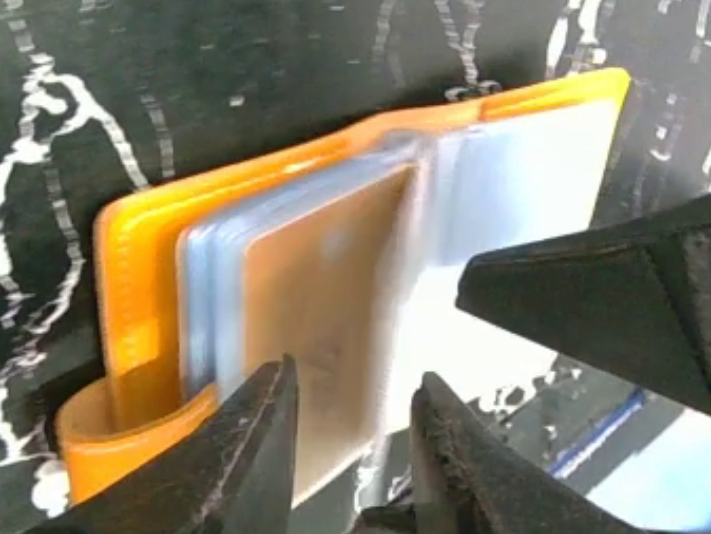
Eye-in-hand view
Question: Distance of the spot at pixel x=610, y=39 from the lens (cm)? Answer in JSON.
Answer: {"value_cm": 24.8}

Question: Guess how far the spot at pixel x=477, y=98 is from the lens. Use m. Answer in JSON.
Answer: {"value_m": 0.212}

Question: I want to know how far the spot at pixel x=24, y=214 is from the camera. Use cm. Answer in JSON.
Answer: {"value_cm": 13.7}

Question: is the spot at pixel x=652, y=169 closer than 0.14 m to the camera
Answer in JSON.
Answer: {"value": false}

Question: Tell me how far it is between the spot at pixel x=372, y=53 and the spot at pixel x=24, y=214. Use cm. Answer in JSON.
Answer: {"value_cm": 8.0}

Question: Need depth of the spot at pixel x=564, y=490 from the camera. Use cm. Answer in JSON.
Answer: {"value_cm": 8.8}

